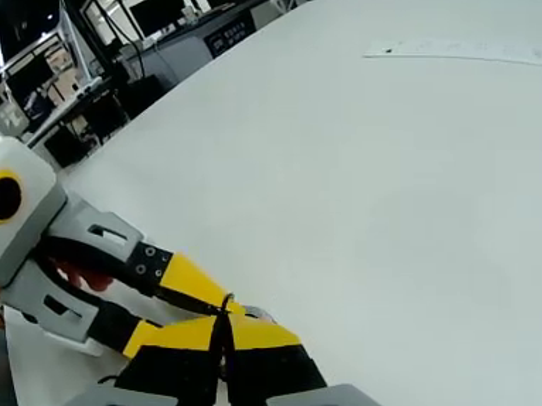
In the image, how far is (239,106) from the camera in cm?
39.8

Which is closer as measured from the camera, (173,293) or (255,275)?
(173,293)

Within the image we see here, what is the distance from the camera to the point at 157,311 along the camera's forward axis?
19.2 centimetres

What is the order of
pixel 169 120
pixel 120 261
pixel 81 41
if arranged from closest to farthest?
pixel 120 261 < pixel 169 120 < pixel 81 41

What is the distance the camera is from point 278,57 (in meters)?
0.51

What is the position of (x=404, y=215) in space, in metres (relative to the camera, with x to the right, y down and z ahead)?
(0.086, 0.009, 0.179)

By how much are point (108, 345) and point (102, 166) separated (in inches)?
16.45

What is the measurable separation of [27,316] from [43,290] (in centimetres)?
2.0

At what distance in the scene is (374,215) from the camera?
0.620 ft

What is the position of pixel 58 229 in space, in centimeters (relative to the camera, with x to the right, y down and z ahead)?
(-12.3, 1.9, 14.3)

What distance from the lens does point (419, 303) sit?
0.14m

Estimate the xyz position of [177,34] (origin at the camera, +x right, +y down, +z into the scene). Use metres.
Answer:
(-0.675, -1.292, 1.950)

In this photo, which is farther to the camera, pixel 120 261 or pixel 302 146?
pixel 302 146

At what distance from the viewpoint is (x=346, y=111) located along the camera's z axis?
0.29 meters

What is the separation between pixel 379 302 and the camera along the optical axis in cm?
14.7

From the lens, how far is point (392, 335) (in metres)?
0.13

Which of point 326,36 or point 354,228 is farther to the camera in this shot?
point 326,36

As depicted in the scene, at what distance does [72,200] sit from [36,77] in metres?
3.77

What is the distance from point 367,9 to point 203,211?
2.041ft

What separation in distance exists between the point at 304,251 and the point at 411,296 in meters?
0.07

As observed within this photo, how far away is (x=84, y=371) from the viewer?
16.6 centimetres

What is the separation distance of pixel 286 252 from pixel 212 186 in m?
0.12

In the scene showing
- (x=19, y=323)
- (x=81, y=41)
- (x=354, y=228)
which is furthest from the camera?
(x=81, y=41)
